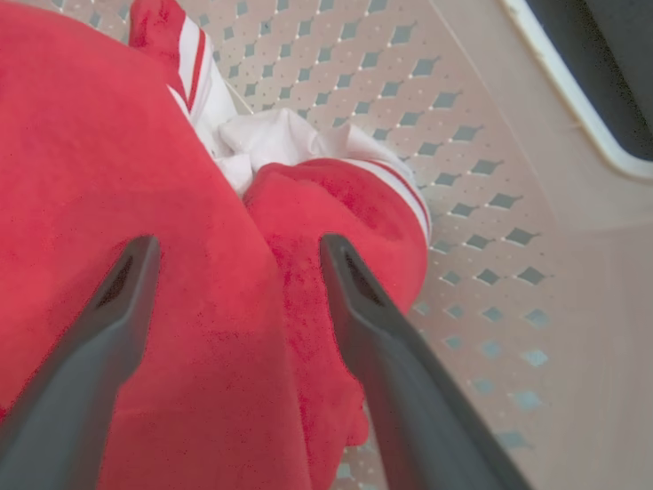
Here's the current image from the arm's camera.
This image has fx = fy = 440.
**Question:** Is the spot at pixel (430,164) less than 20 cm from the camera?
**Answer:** yes

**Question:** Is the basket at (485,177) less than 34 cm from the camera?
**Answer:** yes

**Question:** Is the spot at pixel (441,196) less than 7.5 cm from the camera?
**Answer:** no

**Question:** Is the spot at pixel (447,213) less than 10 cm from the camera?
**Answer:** no

